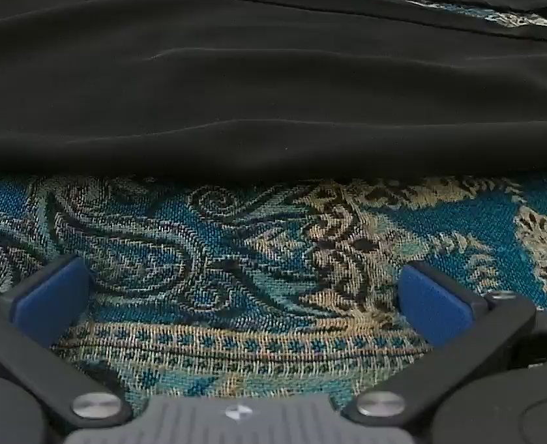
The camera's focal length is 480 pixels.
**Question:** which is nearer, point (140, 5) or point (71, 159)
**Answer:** point (71, 159)

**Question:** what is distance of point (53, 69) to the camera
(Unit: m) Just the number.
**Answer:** 0.217

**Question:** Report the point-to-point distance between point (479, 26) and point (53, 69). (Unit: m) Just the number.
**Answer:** 0.293

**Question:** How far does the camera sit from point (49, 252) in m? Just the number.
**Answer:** 0.149

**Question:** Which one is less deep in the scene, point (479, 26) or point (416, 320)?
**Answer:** point (416, 320)

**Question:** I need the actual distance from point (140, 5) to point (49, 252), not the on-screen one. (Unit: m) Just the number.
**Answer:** 0.186

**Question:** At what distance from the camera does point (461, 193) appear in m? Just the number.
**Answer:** 0.189

